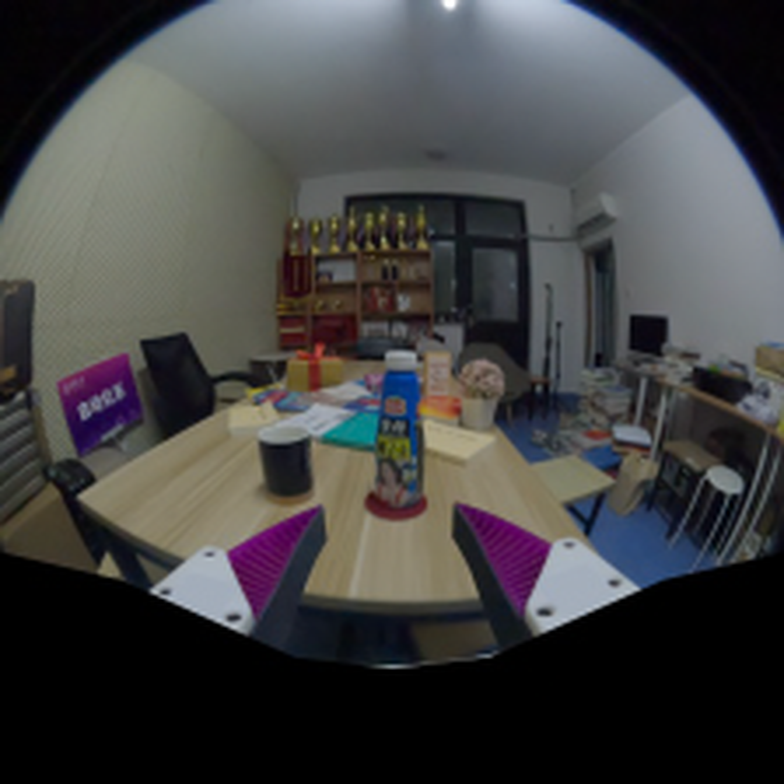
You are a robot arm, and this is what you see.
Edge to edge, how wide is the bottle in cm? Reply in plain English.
Just about 5.4 cm.
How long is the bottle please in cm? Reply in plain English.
Roughly 21.7 cm.
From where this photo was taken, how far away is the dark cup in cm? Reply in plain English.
It's roughly 40.2 cm from the lens.
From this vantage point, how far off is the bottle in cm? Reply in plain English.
That's 38.9 cm.
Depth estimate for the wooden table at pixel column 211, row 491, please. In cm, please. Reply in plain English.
Its depth is about 41.7 cm.
